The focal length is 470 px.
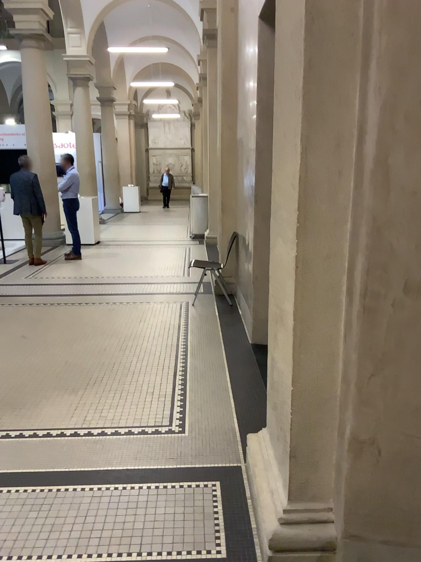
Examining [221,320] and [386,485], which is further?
[221,320]

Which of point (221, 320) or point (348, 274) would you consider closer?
point (348, 274)

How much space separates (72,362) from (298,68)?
305 cm

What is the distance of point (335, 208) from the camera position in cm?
157

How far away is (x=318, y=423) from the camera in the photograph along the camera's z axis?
1.74 m

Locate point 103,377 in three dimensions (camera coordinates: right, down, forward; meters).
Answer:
(-0.82, 0.74, 3.53)

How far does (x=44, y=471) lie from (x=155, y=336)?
203 centimetres

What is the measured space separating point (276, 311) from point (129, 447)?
1.30 m

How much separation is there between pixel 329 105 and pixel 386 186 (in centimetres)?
32

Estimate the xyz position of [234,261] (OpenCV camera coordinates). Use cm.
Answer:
(24, -19, 482)

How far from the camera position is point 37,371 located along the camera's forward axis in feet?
12.0

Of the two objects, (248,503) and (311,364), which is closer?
(311,364)

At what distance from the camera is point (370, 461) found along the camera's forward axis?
64.0 inches

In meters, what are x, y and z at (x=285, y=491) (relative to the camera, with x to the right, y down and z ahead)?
(0.28, 0.81, 1.79)

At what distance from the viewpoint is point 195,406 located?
3.09 metres

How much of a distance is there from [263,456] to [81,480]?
3.08 feet

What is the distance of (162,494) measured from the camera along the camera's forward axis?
7.41 feet

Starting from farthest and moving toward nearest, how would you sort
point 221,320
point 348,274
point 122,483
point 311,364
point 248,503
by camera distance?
point 221,320 → point 122,483 → point 248,503 → point 311,364 → point 348,274

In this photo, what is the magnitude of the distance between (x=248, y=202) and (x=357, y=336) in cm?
290

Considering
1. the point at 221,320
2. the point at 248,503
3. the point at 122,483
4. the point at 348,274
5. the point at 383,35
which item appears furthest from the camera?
the point at 221,320

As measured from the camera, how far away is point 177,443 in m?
2.66

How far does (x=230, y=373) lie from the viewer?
358cm

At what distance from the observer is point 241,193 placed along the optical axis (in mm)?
4520
